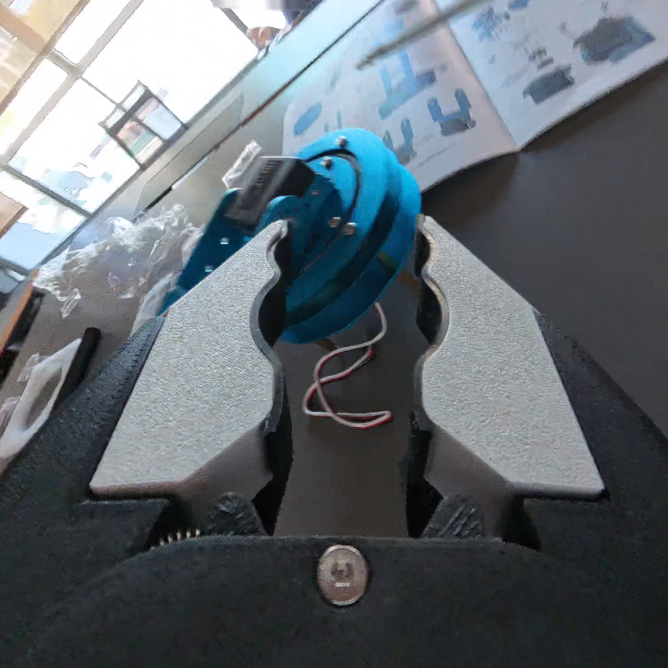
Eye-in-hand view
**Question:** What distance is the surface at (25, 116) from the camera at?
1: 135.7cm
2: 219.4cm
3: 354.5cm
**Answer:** 3

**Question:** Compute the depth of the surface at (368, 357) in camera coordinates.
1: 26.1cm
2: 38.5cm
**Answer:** 1

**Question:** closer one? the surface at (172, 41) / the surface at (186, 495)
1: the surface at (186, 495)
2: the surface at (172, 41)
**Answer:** 1

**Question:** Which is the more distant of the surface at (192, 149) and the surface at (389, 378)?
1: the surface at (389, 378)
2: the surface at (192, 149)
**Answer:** 2

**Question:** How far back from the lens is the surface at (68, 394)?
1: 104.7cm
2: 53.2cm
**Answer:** 2

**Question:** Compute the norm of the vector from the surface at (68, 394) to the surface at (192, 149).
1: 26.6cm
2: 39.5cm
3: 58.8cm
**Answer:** 2

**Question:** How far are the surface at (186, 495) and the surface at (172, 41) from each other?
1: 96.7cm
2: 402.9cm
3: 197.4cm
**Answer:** 2

